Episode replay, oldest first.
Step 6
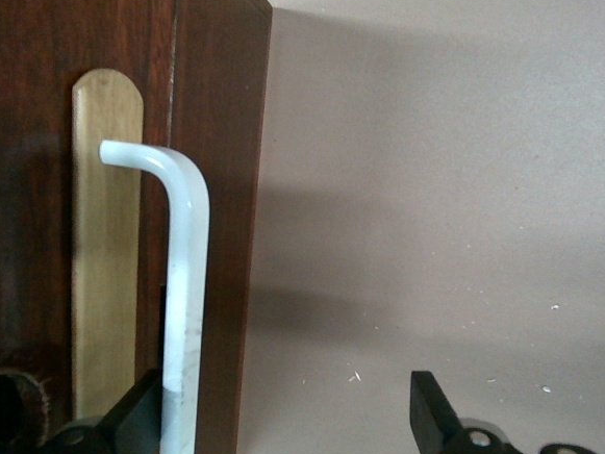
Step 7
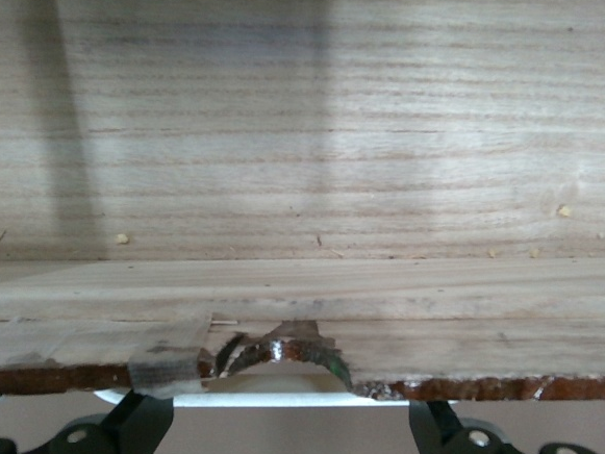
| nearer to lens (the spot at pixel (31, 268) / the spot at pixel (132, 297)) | spot at pixel (132, 297) |
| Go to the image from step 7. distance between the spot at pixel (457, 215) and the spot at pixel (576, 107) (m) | 0.06 |
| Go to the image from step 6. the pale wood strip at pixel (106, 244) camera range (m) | 0.14 |
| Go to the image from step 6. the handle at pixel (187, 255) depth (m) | 0.12 |
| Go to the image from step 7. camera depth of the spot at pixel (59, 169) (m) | 0.17 |
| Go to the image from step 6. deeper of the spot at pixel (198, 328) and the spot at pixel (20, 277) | spot at pixel (198, 328) |
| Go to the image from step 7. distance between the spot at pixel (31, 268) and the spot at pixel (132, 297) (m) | 0.06 |
